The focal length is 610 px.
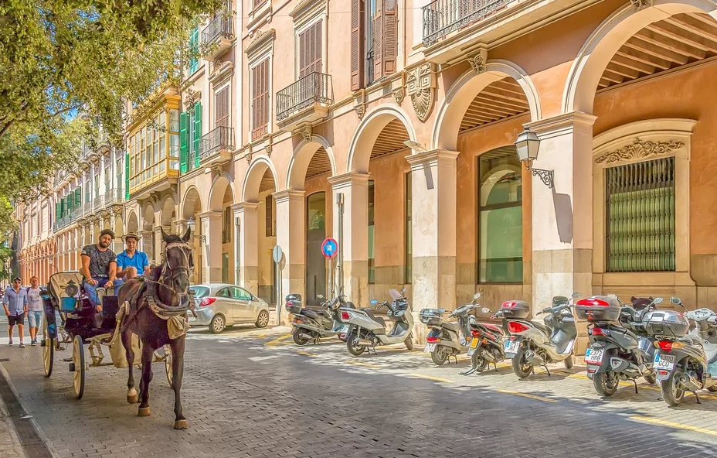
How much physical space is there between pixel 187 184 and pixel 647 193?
2028 centimetres

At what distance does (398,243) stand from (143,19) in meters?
13.8

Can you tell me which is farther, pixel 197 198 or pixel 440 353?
pixel 197 198

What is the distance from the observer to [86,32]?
30.0 ft

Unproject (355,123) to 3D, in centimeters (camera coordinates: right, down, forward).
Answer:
(-8, -294, 1689)

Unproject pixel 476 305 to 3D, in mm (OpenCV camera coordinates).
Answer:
(2021, 1319, 10407)

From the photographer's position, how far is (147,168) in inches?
1242

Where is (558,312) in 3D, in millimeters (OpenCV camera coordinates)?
(3171, 1326, 9595)

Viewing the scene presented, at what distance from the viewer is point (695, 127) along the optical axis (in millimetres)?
12678

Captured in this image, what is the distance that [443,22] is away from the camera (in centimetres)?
1331

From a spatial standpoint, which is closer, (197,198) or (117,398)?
(117,398)

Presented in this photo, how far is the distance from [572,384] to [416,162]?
6.89m

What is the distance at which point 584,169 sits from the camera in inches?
425

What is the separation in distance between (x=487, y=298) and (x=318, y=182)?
1042 centimetres

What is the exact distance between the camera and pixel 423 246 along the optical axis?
14259 mm

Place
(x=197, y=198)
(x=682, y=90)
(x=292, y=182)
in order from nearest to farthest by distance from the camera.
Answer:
(x=682, y=90), (x=292, y=182), (x=197, y=198)

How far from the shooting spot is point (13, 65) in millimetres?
8420

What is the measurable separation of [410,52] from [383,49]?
103 cm

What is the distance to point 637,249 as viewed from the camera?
543 inches

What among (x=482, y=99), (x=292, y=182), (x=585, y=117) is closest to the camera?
(x=585, y=117)

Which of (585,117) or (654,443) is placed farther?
(585,117)

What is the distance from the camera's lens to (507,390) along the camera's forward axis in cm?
869

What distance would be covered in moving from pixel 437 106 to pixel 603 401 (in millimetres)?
8121
